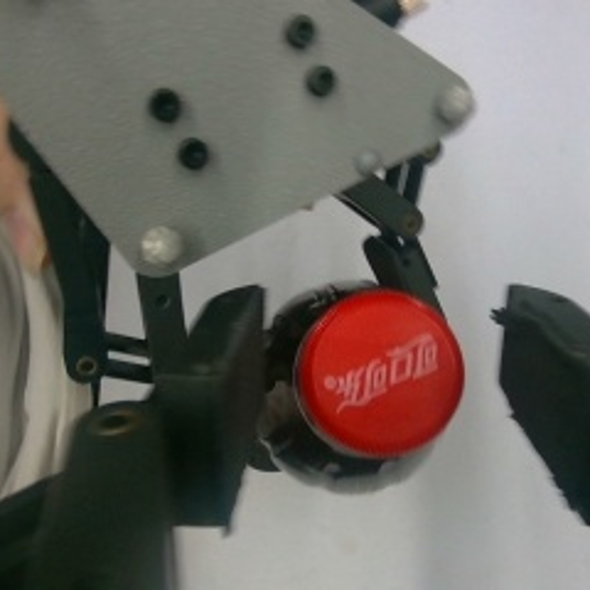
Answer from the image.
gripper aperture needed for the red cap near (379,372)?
roughly 3.3 cm
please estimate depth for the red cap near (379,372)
roughly 10.5 cm
